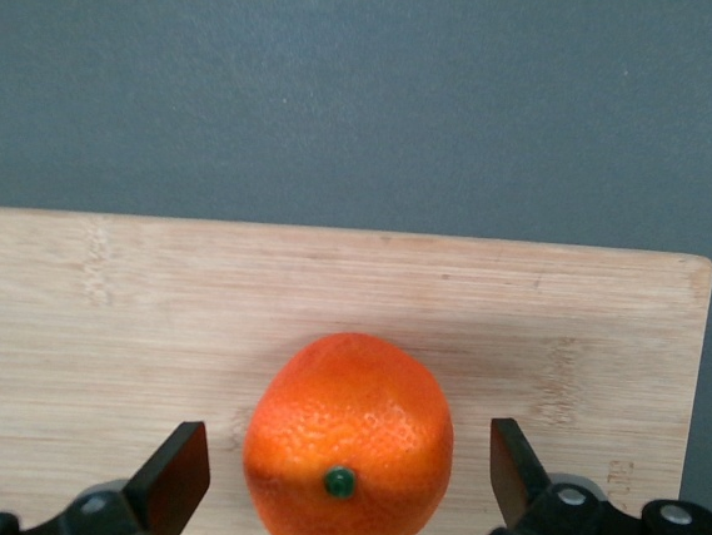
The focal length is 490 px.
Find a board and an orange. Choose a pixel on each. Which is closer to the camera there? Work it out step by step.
Board: at (125, 326), depth: about 19.0 cm
Orange: at (348, 450), depth: about 13.4 cm
Comparison: 13.4 < 19.0
Answer: orange
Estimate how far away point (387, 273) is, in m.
0.188
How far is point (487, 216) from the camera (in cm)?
19.9
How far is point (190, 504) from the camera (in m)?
0.137
